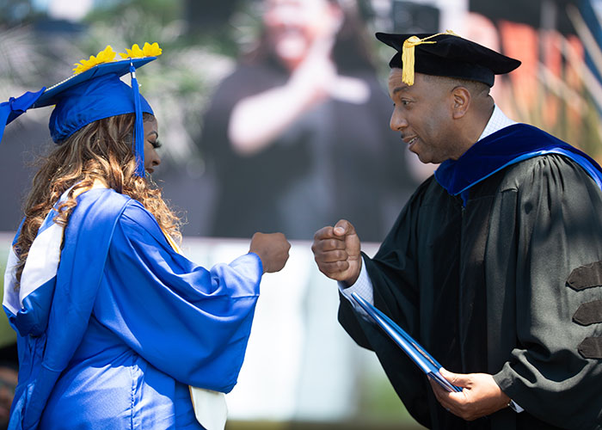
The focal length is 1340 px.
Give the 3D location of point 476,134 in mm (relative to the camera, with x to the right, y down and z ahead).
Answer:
(708, -324, 5414)

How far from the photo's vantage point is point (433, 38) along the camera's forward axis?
17.1 feet

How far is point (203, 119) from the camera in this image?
9.05 metres

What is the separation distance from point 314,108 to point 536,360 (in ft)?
16.0

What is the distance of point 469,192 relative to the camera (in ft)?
17.6

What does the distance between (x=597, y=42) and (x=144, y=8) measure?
3.09 m

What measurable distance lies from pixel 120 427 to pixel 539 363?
1.38 m

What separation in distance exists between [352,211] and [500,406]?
179 inches

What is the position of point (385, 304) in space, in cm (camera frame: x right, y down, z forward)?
(36, 37, 566)

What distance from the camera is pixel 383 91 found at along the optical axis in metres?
9.12

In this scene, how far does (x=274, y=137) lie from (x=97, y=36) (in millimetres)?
1351

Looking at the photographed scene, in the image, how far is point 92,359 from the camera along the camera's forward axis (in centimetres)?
437

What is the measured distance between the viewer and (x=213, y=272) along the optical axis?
469cm

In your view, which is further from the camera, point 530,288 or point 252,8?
point 252,8

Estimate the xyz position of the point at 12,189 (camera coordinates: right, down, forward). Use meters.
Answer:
(-1.92, -0.17, 8.95)

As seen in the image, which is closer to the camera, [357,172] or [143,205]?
[143,205]

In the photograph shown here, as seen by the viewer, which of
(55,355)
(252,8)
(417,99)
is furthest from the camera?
(252,8)

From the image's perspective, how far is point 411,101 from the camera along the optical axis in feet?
17.7

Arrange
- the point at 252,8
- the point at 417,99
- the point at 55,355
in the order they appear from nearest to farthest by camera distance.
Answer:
1. the point at 55,355
2. the point at 417,99
3. the point at 252,8

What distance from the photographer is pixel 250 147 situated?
29.7 ft

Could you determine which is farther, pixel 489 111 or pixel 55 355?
pixel 489 111

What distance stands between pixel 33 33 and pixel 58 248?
4.81 m

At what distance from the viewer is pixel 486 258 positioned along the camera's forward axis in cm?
493
